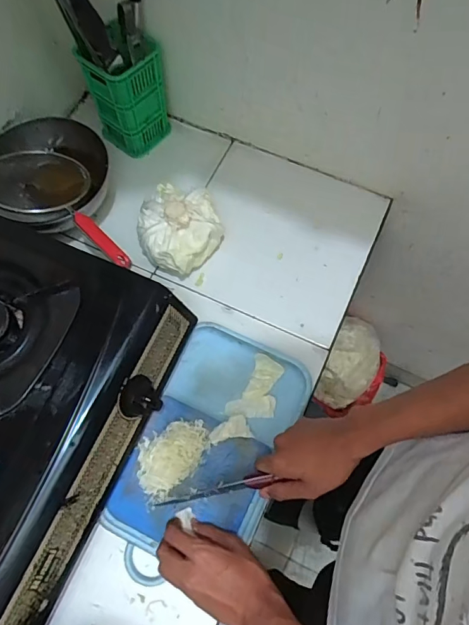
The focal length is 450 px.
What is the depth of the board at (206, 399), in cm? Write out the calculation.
Edges: (249, 340), (150, 553)
True size ≈ 31.9 cm
Size in pixels = √((249 − 150)² + (553 − 340)²) = 235 px
Distance = focal length × true size ÷ size in pixels = 450 × 31.9 ÷ 235 = 61.1 cm
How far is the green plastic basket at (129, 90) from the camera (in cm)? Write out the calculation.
Edges: (143, 36), (164, 138)
True size ≈ 17.5 cm
Size in pixels = √((164 − 143)² + (138 − 36)²) = 104 px
Distance = focal length × true size ÷ size in pixels = 450 × 17.5 ÷ 104 = 75.7 cm
